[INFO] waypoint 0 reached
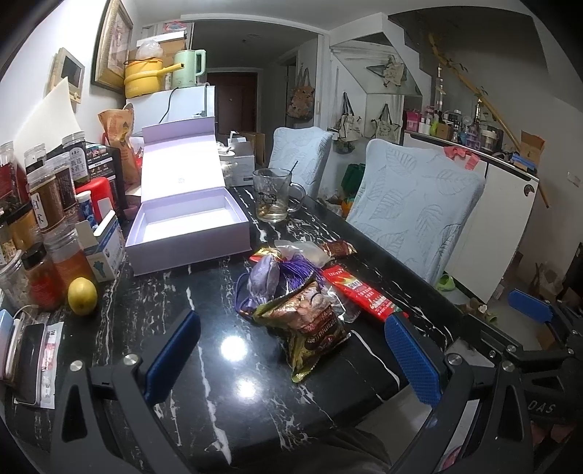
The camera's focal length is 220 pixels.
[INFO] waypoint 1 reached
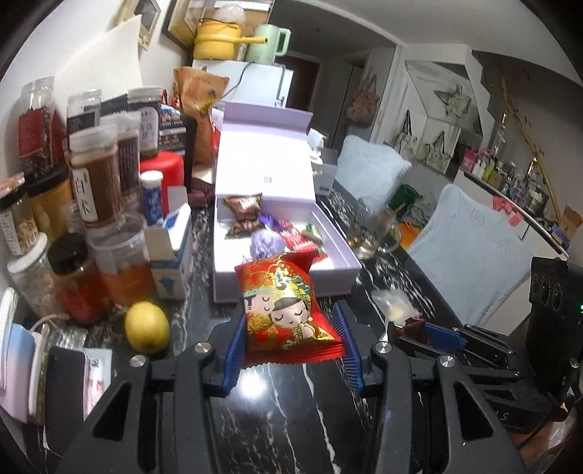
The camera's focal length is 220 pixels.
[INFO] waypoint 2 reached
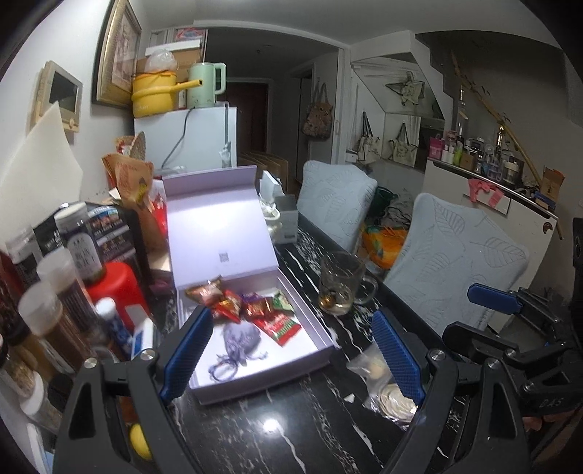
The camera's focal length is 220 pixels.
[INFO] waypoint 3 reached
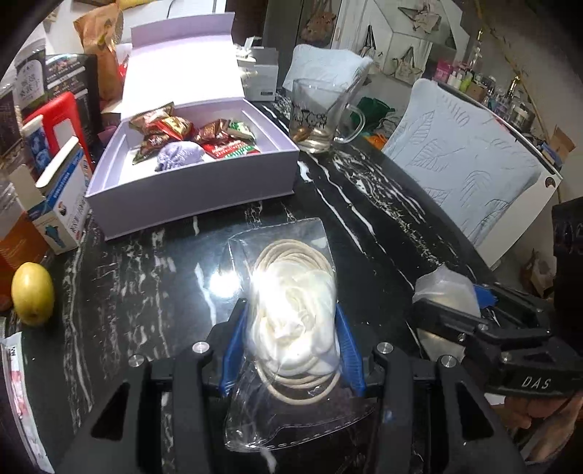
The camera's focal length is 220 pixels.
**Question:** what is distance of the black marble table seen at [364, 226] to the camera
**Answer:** ~24.3 centimetres

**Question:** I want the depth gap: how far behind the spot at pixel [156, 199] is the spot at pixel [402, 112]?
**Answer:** ~149.3 centimetres

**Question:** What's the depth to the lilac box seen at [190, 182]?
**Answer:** ~18.6 centimetres

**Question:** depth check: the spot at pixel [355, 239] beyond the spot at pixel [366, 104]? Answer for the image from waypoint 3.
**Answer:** no

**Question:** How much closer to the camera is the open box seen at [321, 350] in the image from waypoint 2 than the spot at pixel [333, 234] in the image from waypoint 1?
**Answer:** 12.1 centimetres

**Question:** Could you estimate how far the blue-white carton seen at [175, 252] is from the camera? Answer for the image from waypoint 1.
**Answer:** ~24.0 centimetres

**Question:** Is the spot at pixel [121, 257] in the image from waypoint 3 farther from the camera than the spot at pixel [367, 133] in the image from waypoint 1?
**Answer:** no

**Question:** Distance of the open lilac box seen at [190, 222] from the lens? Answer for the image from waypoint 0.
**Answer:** ~48.0 centimetres

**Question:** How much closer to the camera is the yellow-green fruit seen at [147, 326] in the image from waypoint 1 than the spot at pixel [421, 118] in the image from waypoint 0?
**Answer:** 117.9 centimetres

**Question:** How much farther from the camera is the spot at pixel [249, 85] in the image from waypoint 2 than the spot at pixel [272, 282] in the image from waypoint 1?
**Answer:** 297.6 centimetres

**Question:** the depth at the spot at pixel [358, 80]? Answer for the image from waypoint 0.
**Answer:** ~183.6 centimetres

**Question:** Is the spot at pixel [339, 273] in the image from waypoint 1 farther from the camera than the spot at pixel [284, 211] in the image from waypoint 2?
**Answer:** no

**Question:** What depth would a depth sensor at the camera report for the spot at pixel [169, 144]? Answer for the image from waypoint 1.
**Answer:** ~36.0 centimetres

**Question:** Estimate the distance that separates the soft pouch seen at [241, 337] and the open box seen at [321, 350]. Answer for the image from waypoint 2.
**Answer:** ~13.2 centimetres

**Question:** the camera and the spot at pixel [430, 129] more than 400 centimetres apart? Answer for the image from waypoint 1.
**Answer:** no

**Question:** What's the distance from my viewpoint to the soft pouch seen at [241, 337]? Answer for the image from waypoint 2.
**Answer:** ~34.0 centimetres

